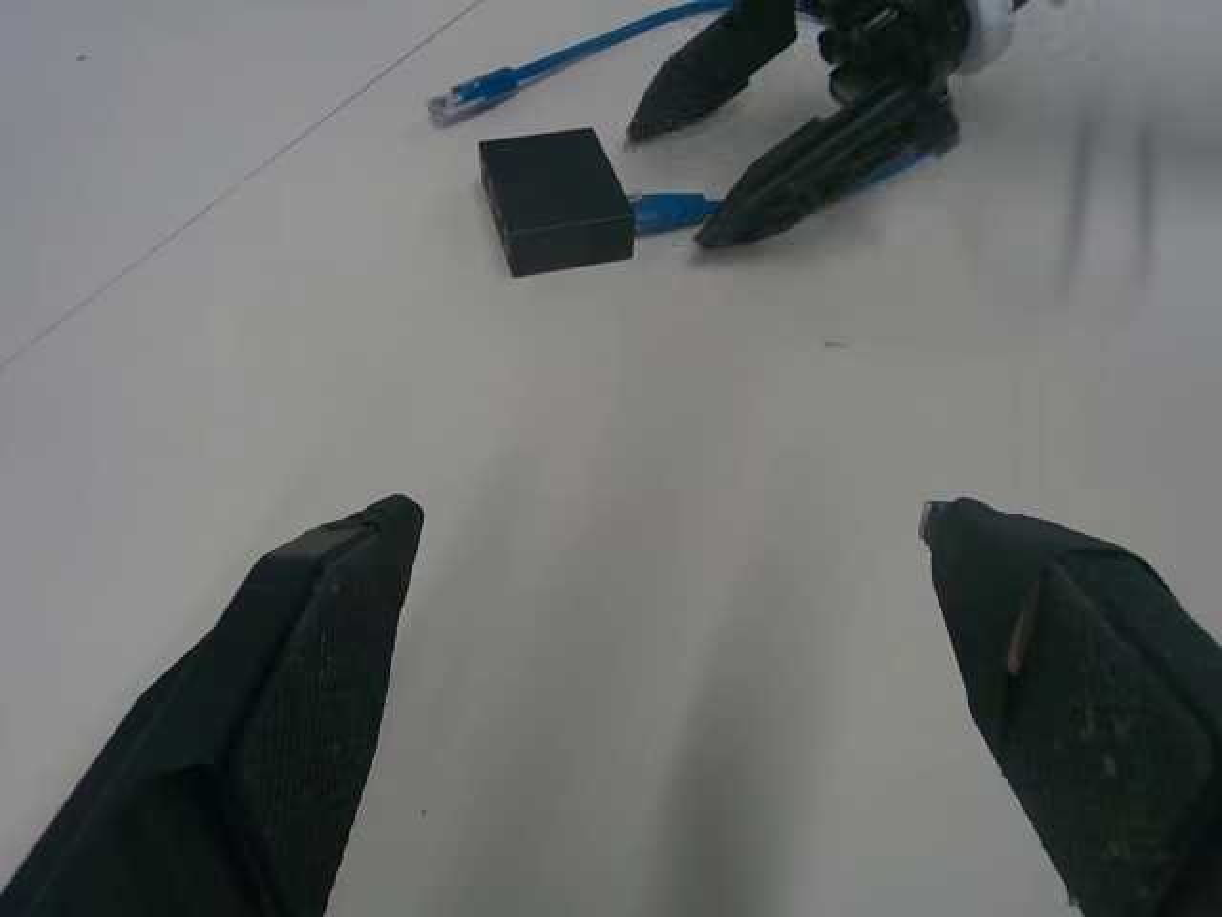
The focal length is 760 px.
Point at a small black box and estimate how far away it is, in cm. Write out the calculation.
Position in the image: (562, 211)
Edges: (491, 210), (621, 189)
Size in the image = sqrt((621 - 491)^2 + (210 - 189)^2) = 132 px
True size ≈ 4.5 cm
Distance from the camera = focal length * true size / size in the image = 760 * 4.5 / 132 = 25.9 cm
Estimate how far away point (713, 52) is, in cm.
28.8
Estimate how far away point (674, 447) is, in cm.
21.9
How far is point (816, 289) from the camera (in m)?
0.26
